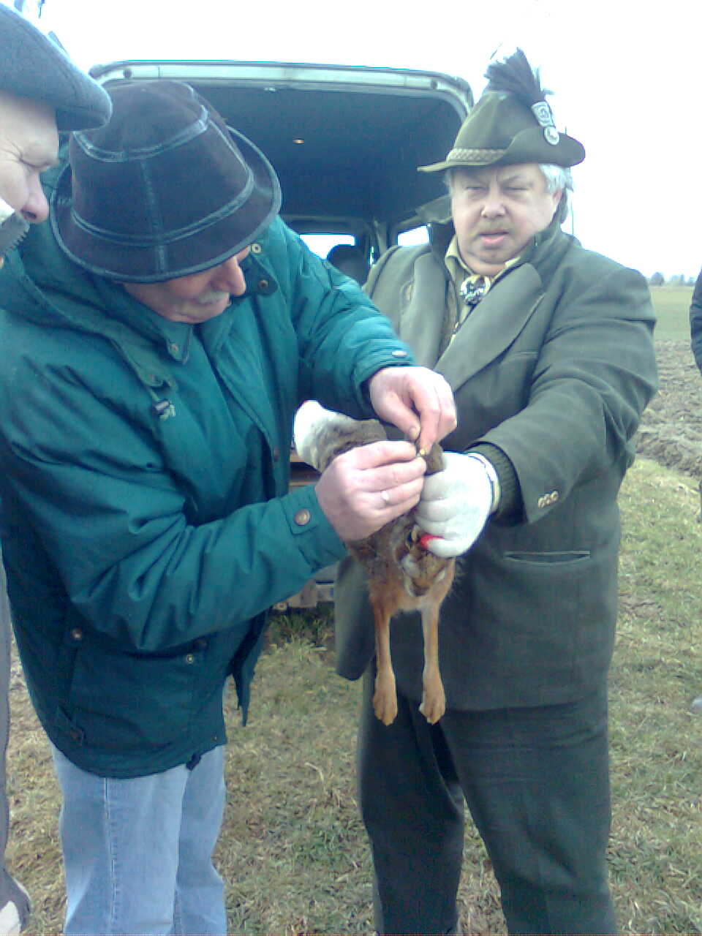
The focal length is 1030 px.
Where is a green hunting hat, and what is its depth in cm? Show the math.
Location: (510, 123)
Edges: (420, 167), (550, 107)
Apparent span = sqrt((550 - 420)**2 + (167 - 107)**2) = 143 px
Actual span ~ 23.3 cm
Distance from the camera = focal length * actual span / apparent span = 1030 * 23.3 / 143 = 167.8 cm
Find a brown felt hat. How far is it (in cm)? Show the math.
Location: (162, 187)
Edges: (52, 216), (267, 161)
Apparent span = sqrt((267 - 52)**2 + (216 - 161)**2) = 222 px
Actual span ~ 27.7 cm
Distance from the camera = focal length * actual span / apparent span = 1030 * 27.7 / 222 = 128.5 cm
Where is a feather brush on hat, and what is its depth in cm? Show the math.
Location: (523, 89)
Edges: (502, 61), (559, 134)
Apparent span = sqrt((559 - 502)**2 + (134 - 61)**2) = 93 px
Actual span ~ 15.4 cm
Distance from the camera = focal length * actual span / apparent span = 1030 * 15.4 / 93 = 170.6 cm
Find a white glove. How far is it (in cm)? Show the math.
Location: (458, 503)
Edges: (436, 555), (477, 453)
Apparent span = sqrt((477 - 436)**2 + (555 - 453)**2) = 110 px
Actual span ~ 15.2 cm
Distance from the camera = focal length * actual span / apparent span = 1030 * 15.2 / 110 = 142.3 cm
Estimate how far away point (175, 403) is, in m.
1.366
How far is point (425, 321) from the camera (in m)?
1.753
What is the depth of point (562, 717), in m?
1.663
